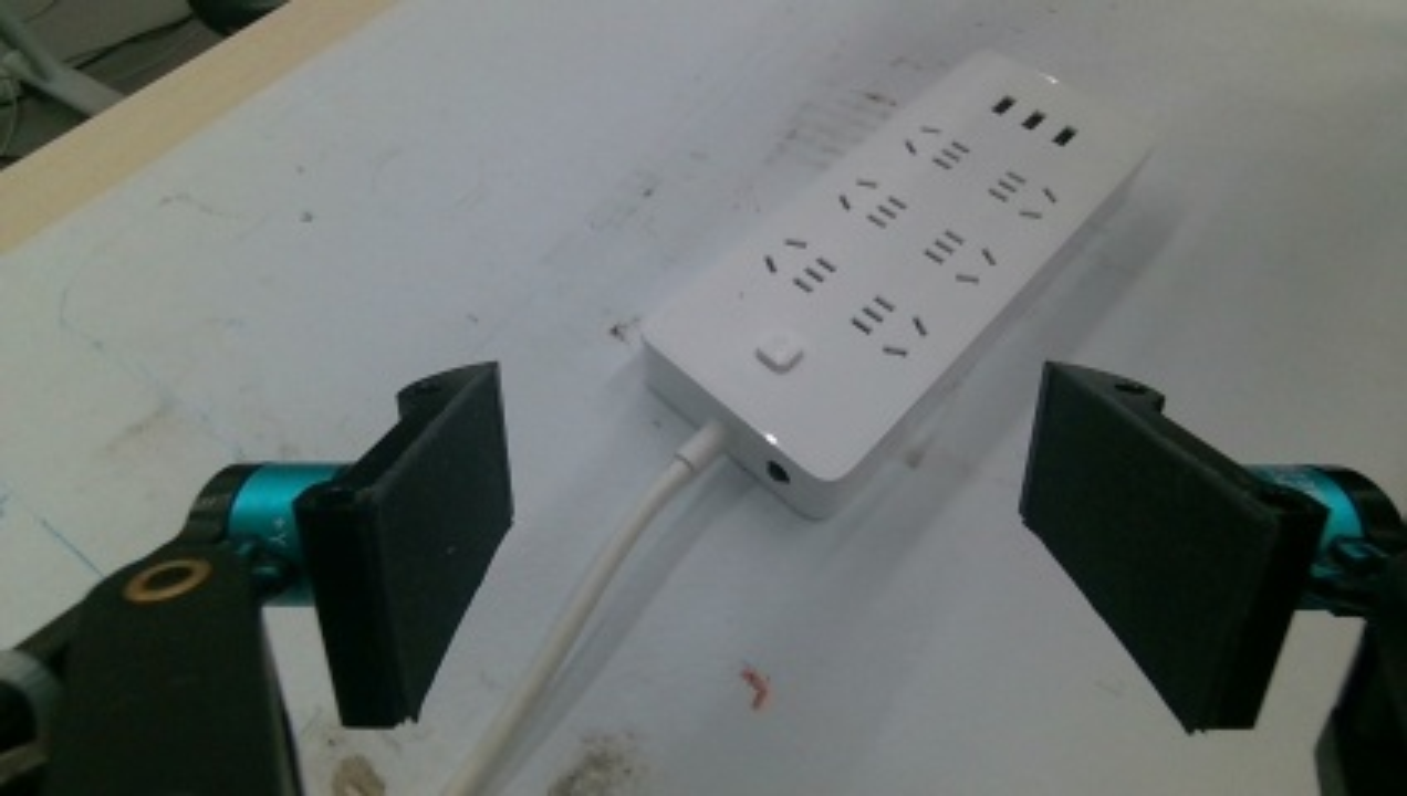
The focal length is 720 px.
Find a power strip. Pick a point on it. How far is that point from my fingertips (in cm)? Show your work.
Where the fingertips would meet: at (765, 445), depth ≈ 11.4 cm
Power strip: at (824, 333), depth ≈ 23.9 cm
Ahead = object depth - fingertip depth = 23.9 - 11.4 = 12.5 cm
Right of the fingertips ≈ 3.0 cm
Down from the fingertips ≈ -2.9 cm
Straight-line distance = sqrt(ahead^2 + right^2 + down^2) = sqrt(12.5^2 + 3.0^2 + (-2.9)^2) = 13.2 cm
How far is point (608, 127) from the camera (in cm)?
34.1
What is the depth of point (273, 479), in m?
0.080
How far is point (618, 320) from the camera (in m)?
0.281
